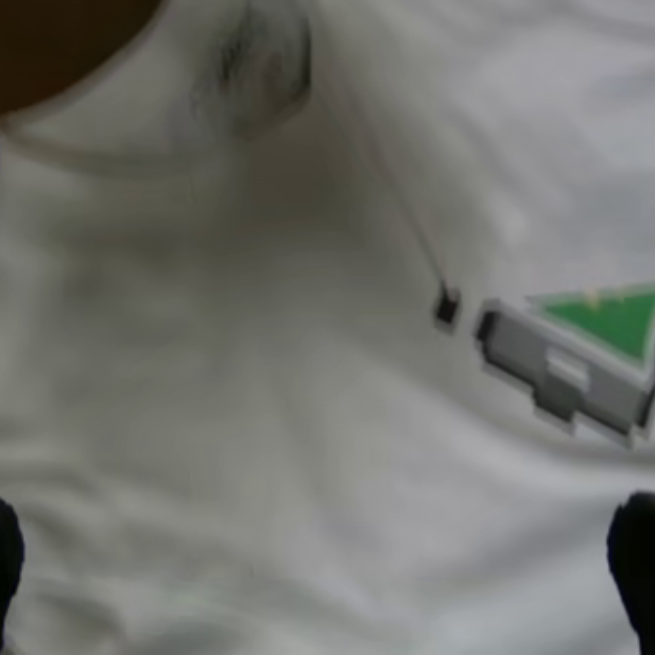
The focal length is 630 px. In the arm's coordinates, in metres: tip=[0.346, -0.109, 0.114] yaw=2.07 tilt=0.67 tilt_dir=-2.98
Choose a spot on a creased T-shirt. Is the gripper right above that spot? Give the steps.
Creased T-shirt: at (306, 477)
Spot straight below the gripper: (220, 465)
Error right in the picture ≈ 0.029 m
Error up in the picture ≈ -0.003 m
Picture right, in the arm's axes = (cos(yaw), sin(yaw)) = (cos(2.07), sin(2.07)) = (-0.479, 0.878)
Picture up, in the arm's axes = (-sin(yaw), cos(yaw)) = (-0.878, -0.479)
Move = error right * picture right + error up * picture up = 0.029 * (-0.479, 0.878) + (-0.003) * (-0.878, -0.479) = (-0.011, 0.027) m
Goal = tip + move = (0.346, -0.109) + (-0.011, 0.027) = (0.335, -0.082) m
Length of the move = sqrt((-0.011)^2 + 0.027^2) = 0.029 m
Lined up (within 0.02 m)? 0.029 >= 0.02, so no
